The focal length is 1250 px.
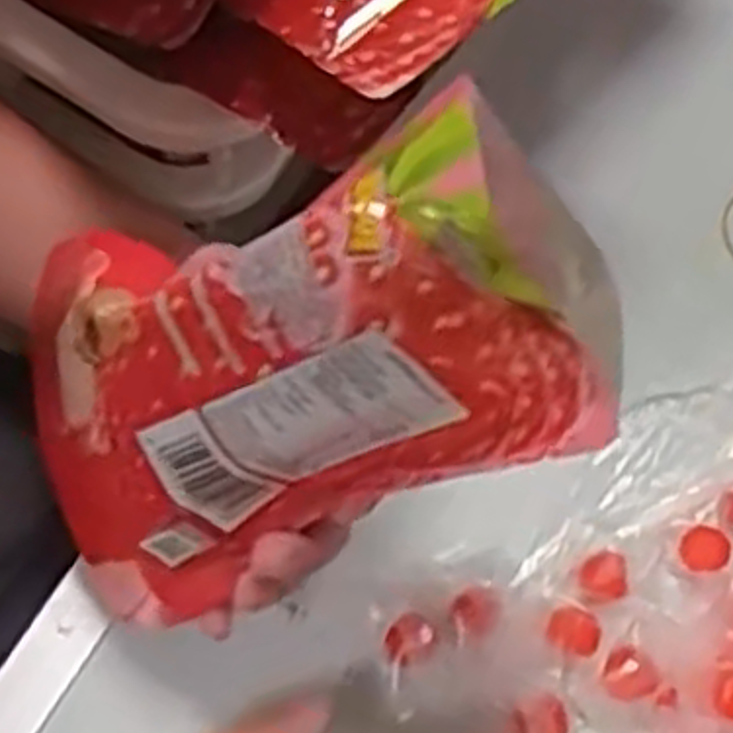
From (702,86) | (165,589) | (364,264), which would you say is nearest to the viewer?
(364,264)

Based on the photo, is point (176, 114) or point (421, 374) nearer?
point (421, 374)

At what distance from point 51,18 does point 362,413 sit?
0.210 meters

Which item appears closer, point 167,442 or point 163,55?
point 167,442

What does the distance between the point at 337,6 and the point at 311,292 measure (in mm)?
121

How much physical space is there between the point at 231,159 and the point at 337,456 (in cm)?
17.0

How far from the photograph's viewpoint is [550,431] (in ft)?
1.196

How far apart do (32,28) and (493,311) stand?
9.11 inches

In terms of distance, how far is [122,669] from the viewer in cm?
47.0

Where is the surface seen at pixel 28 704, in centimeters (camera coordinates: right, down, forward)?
(-12.4, 12.4, 46.0)

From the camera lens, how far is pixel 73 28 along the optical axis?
1.530 ft

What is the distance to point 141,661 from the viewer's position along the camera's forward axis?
47.2 cm

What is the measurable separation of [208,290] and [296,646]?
178 mm

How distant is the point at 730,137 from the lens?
1.951 feet

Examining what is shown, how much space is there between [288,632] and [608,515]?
137 millimetres

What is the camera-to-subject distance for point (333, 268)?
346 mm

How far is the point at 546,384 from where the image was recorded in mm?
361

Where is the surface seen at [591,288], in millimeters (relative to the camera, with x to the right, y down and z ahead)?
(70, -24, 392)

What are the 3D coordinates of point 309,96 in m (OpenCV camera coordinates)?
(-0.020, -0.097, 0.449)

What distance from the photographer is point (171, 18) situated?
45.1cm

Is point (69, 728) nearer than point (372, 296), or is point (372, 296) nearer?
point (372, 296)

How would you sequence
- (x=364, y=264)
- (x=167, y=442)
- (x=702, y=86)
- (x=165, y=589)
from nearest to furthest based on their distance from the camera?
1. (x=364, y=264)
2. (x=167, y=442)
3. (x=165, y=589)
4. (x=702, y=86)

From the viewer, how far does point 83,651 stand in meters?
0.471
